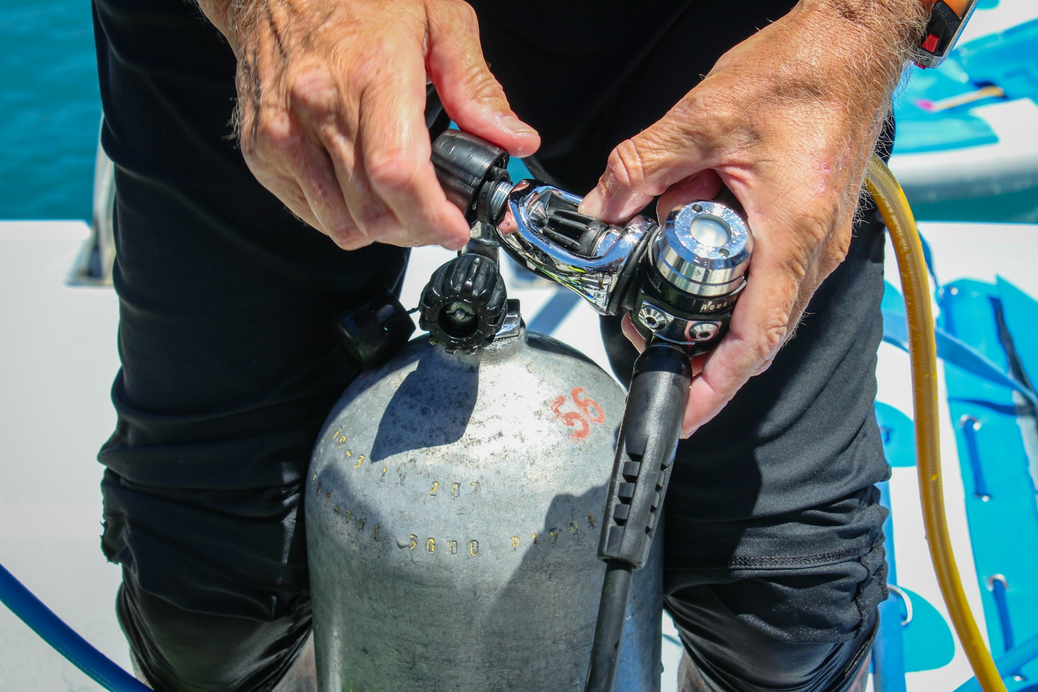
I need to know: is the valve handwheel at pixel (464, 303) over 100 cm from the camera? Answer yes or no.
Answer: no
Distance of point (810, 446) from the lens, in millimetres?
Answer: 678 mm
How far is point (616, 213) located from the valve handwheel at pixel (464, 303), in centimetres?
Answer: 8.7 cm
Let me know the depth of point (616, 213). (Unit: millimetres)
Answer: 577 mm
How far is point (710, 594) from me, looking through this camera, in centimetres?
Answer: 72.1 cm
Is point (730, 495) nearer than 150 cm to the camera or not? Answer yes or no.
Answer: yes
